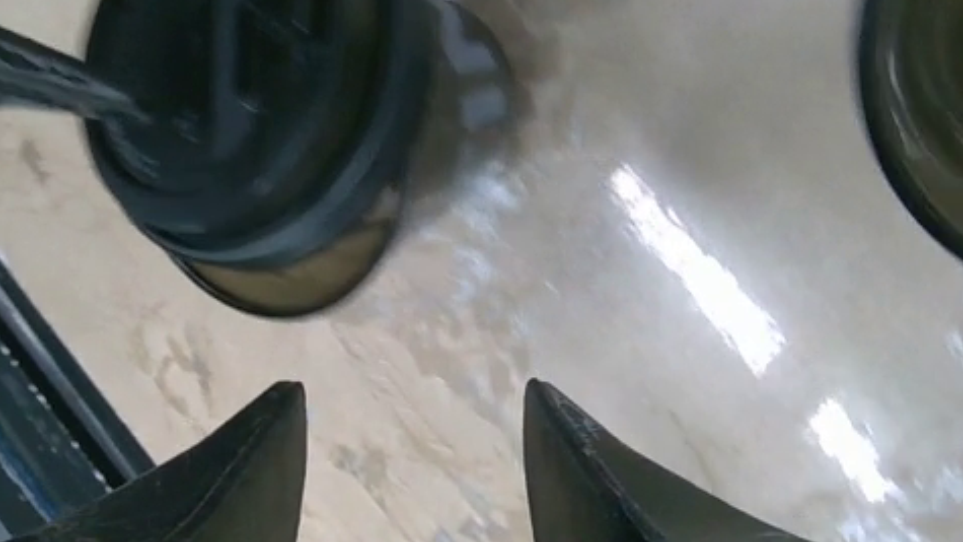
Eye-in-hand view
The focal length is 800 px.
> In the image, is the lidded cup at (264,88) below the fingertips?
no
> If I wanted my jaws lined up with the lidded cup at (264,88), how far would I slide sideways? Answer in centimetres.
left 3.0
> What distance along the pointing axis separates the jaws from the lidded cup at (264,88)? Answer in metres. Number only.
0.053
